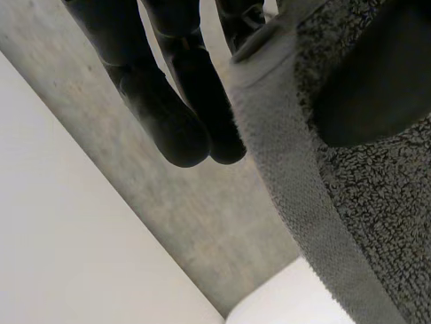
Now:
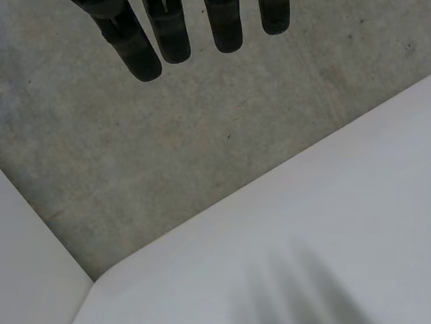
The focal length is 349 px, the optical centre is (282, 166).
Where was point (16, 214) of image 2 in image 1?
[165, 265]
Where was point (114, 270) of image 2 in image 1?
[241, 307]
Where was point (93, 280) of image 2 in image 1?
[224, 316]
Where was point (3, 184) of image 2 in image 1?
[152, 241]
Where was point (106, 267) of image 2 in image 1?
[232, 305]
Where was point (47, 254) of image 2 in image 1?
[190, 297]
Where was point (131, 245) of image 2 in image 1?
[251, 284]
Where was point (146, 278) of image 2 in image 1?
[279, 315]
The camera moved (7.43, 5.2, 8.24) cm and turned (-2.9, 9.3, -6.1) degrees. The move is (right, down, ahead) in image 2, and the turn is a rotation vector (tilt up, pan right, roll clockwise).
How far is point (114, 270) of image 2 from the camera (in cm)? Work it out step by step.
Match in image 1: (241, 307)
Lens distortion: small
With the camera's turn undone = (241, 307) rotated by (2.9, -9.3, 6.1) degrees = (169, 283)
Shift in x = 169 − 114 = 55 px
Pixels from centre = 169 − 282 = -113 px
Depth = (focal length × move right − pixels from centre × move ahead) / shift = (349 × 7.43 − (-113) × 8.24) / 55 = (2593.07 − (-931.12)) / 55 = 3524.19 / 55 = 64.1 cm
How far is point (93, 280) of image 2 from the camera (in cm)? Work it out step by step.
Match in image 1: (224, 316)
Lens distortion: small
With the camera's turn undone = (224, 316) rotated by (2.9, -9.3, 6.1) degrees = (150, 291)
Shift in x = 150 − 93 = 57 px
Pixels from centre = 150 − 282 = -132 px
Depth = (focal length × move right − pixels from centre × move ahead) / shift = (349 × 7.43 − (-132) × 8.24) / 57 = (2593.07 − (-1087.68)) / 57 = 3680.75 / 57 = 64.6 cm
